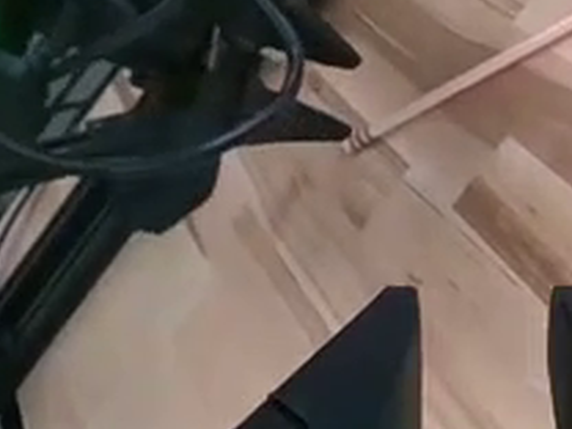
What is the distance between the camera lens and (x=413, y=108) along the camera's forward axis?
1.514 ft

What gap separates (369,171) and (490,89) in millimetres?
81

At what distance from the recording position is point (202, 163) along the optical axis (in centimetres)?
37.2

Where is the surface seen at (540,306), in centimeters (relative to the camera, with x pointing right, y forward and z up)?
(10.5, 35.9, -3.8)

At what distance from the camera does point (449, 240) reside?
1.346 feet

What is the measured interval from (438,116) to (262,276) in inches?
5.34

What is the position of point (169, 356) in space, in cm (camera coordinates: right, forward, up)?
(-6.6, 54.1, -8.2)

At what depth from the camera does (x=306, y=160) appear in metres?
0.515

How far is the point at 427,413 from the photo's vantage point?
0.384 meters

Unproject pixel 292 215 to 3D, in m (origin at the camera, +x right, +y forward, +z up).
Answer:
(0.006, 0.504, 0.000)

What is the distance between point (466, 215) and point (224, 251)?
0.589ft

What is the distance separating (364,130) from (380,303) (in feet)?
1.282

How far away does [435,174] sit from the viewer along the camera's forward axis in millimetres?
433

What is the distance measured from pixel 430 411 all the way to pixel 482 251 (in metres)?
0.073

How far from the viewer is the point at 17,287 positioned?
26.61 inches

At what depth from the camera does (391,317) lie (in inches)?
3.74

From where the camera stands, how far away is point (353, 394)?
7.6 cm
